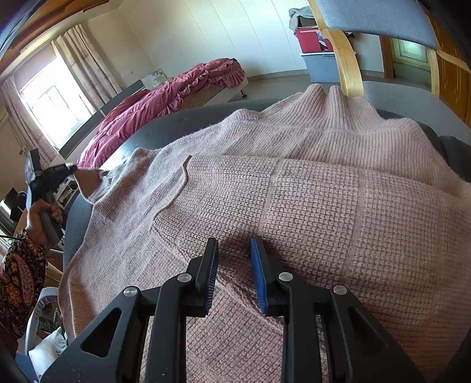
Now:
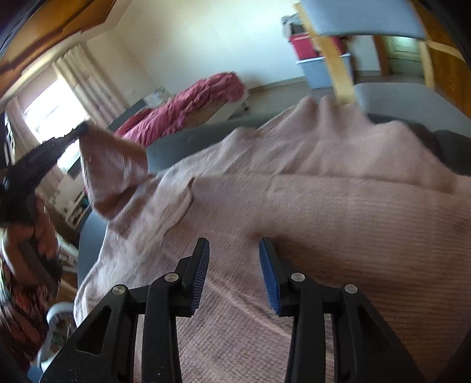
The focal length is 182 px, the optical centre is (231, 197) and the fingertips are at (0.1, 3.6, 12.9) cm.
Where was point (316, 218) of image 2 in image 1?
[328, 208]
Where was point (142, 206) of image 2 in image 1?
[131, 186]
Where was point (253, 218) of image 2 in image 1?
[256, 204]
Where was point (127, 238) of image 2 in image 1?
[114, 220]
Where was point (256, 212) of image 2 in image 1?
[260, 198]
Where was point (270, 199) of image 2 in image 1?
[275, 184]
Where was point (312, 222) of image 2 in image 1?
[323, 212]
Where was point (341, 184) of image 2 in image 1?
[354, 174]
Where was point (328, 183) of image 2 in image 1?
[340, 172]
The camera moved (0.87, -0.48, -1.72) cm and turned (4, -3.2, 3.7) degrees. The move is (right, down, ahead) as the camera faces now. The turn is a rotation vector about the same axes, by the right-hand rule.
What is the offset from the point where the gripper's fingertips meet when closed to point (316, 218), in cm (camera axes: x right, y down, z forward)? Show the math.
Same point in image 1: (328, 208)
Lens distortion: too large to triangulate
Estimated depth ≈ 12.2 cm
Right of the camera ≈ 6.2 cm
Down from the camera ≈ 1.5 cm
From the fingertips = (right, down, depth) − fingertips = (6.2, 1.5, 12.2) − (0.1, 3.6, 12.9) = (6.1, -2.1, -0.7) cm
Between the fingers? no
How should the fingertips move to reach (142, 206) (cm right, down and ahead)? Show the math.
Same point in image 1: (131, 186)
Lens distortion: too large to triangulate
Estimated depth ≈ 29.5 cm
Right of the camera ≈ -15.8 cm
Down from the camera ≈ 1.7 cm
From the fingertips = (right, down, depth) − fingertips = (-15.8, 1.7, 29.5) − (0.1, 3.6, 12.9) = (-15.9, -1.9, 16.6) cm
Between the fingers? no
